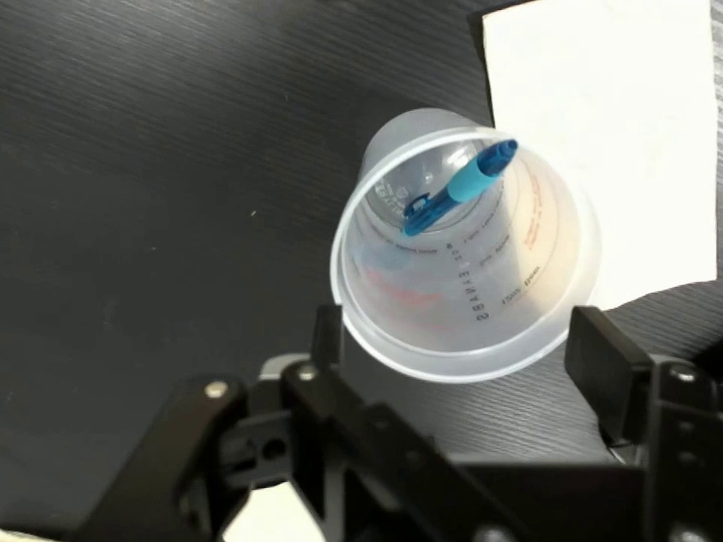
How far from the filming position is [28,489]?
1.240ft

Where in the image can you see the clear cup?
(462,361)

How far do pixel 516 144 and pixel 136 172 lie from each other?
0.200m

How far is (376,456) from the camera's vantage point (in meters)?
0.087

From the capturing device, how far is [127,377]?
0.338m

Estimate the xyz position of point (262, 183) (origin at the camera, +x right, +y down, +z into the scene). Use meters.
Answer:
(-0.051, -0.045, 0.284)

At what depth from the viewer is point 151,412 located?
35.0cm

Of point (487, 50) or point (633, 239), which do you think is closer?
point (487, 50)

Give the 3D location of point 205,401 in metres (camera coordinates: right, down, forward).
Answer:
(-0.031, 0.026, 0.108)

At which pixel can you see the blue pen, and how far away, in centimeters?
(465, 180), 18.7 centimeters

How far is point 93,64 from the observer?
10.10 inches

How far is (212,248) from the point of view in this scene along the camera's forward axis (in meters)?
0.300

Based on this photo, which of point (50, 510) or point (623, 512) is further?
point (50, 510)

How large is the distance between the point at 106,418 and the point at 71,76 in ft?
0.691

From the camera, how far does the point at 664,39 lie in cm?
25.6

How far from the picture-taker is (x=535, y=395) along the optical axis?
0.353 metres

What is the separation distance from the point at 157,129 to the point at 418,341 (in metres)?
0.167

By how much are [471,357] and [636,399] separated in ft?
0.277

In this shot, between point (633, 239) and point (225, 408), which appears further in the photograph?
point (633, 239)
